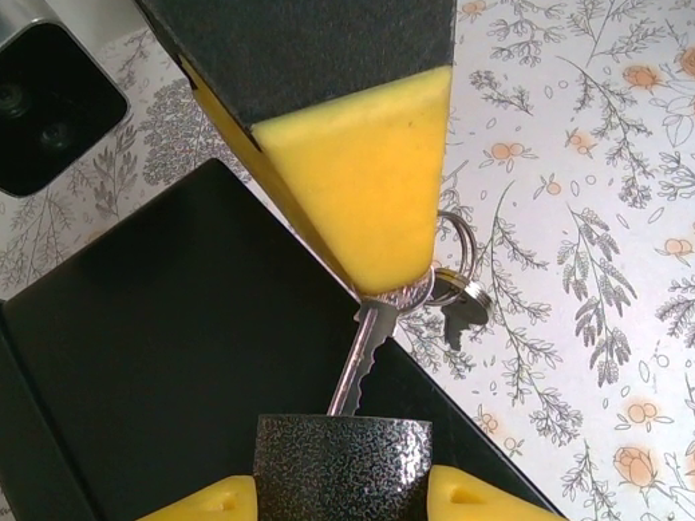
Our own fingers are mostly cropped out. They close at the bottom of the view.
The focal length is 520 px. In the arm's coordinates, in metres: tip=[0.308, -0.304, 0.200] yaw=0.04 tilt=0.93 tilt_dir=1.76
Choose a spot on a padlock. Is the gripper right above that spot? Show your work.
Padlock: at (343, 457)
Spot straight below the gripper: (341, 501)
Error right in the picture ≈ 0.001 m
Error up in the picture ≈ 0.006 m
Picture right, in the arm's axes = (cos(yaw), sin(yaw)) = (cos(0.04), sin(0.04)) = (0.999, 0.040)
Picture up, in the arm's axes = (-sin(yaw), cos(yaw)) = (-0.040, 0.999)
Move = error right × picture right + error up × picture up = 0.001 × (0.999, 0.040) + 0.006 × (-0.040, 0.999) = (0.001, 0.006) m
New position = tip + move = (0.308, -0.304) + (0.001, 0.006) = (0.309, -0.298) m
Distance to move = √(0.001² + 0.006²) = 0.006 m
Lined up (within 0.02 m)? 0.006 < 0.02, so yes
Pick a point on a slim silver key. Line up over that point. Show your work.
Slim silver key: at (360, 370)
Spot straight below the gripper: (341, 501)
Error right in the picture ≈ 0.004 m
Error up in the picture ≈ 0.025 m
Picture right, in the arm's axes = (cos(yaw), sin(yaw)) = (cos(0.04), sin(0.04)) = (0.999, 0.040)
Picture up, in the arm's axes = (-sin(yaw), cos(yaw)) = (-0.040, 0.999)
Move = error right × picture right + error up × picture up = 0.004 × (0.999, 0.040) + 0.025 × (-0.040, 0.999) = (0.003, 0.025) m
New position = tip + move = (0.308, -0.304) + (0.003, 0.025) = (0.311, -0.279) m
Distance to move = √(0.003² + 0.025²) = 0.025 m
Lined up before the move (within 0.02 m)? 0.025 ≥ 0.02, so no
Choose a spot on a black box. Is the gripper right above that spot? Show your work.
Black box: at (153, 390)
Spot straight below the gripper: (341, 501)
Error right in the picture ≈ -0.045 m
Error up in the picture ≈ 0.026 m
Picture right, in the arm's axes = (cos(yaw), sin(yaw)) = (cos(0.04), sin(0.04)) = (0.999, 0.040)
Picture up, in the arm's axes = (-sin(yaw), cos(yaw)) = (-0.040, 0.999)
Move = error right × picture right + error up × picture up = -0.045 × (0.999, 0.040) + 0.026 × (-0.040, 0.999) = (-0.046, 0.024) m
New position = tip + move = (0.308, -0.304) + (-0.046, 0.024) = (0.262, -0.280) m
Distance to move = √((-0.046)² + 0.024²) = 0.052 m
Lined up (within 0.02 m)? 0.052 ≥ 0.02, so no
